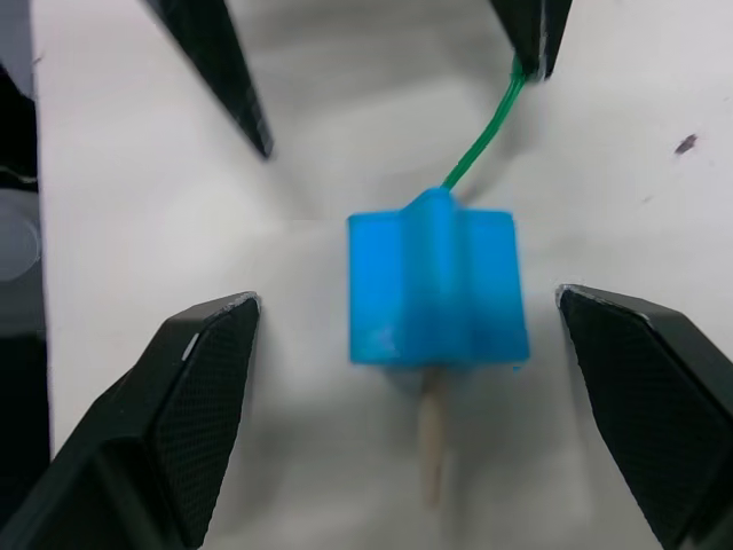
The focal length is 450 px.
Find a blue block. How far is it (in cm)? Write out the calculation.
Location: (436, 291)
Edge pixels: (437, 188), (439, 362)
Size in pixels = √((439 - 437)² + (362 - 188)²) = 174 px
True size ≈ 3.3 cm
Distance = focal length · true size / size in pixels = 450 · 3.3 / 174 = 8.5 cm
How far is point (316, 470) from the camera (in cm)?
9.3
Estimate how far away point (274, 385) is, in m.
0.10
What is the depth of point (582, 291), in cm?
9.4
